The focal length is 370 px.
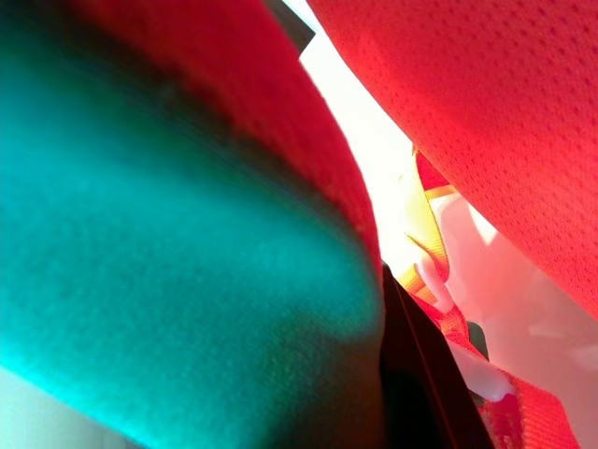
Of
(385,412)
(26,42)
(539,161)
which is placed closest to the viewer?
(26,42)

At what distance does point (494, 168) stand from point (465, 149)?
0.033 ft

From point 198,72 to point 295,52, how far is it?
23mm

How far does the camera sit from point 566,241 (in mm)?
95

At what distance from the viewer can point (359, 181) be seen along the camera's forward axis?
0.069 m

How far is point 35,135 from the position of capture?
4.3 cm

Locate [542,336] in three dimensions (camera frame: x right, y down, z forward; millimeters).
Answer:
(108, 49, 158)

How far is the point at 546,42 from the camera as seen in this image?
6.9 cm

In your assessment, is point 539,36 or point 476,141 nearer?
point 539,36

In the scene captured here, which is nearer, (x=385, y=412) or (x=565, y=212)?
(x=385, y=412)

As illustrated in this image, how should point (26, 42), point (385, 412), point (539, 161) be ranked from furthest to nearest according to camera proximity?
1. point (539, 161)
2. point (385, 412)
3. point (26, 42)

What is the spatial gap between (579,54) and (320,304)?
0.219 feet

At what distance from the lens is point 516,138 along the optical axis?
88 millimetres

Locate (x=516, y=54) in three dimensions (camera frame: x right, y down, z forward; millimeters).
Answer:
(46, -35, 75)

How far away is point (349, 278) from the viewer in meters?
0.061

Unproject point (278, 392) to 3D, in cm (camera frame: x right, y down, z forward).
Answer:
(-0.2, 2.5, 5.4)

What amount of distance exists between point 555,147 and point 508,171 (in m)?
0.015

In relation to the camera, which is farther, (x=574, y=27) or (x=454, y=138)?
(x=454, y=138)

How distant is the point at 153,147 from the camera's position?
0.049m

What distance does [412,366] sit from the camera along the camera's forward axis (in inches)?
2.50

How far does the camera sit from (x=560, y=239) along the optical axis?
0.096 metres

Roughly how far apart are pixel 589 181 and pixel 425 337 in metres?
0.051

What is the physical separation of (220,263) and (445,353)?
0.150 feet
